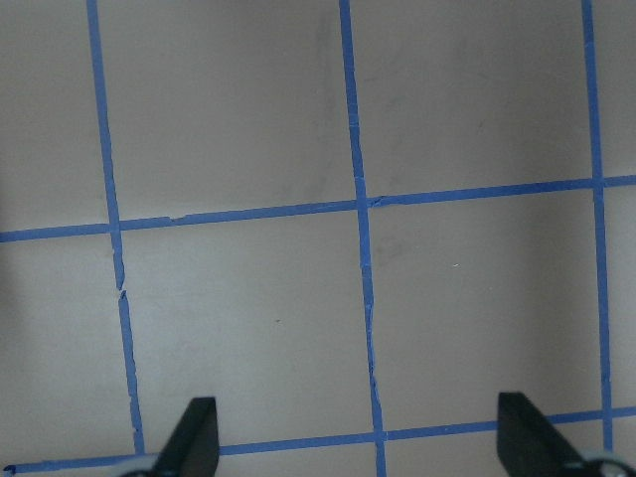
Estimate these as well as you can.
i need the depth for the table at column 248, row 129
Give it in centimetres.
45.0 centimetres
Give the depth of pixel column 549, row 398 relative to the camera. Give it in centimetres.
47.4 centimetres
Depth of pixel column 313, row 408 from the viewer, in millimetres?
470 millimetres
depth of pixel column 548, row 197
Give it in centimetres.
45.9 centimetres
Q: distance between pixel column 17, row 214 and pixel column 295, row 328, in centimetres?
29.5 centimetres
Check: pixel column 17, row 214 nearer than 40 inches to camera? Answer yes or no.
yes
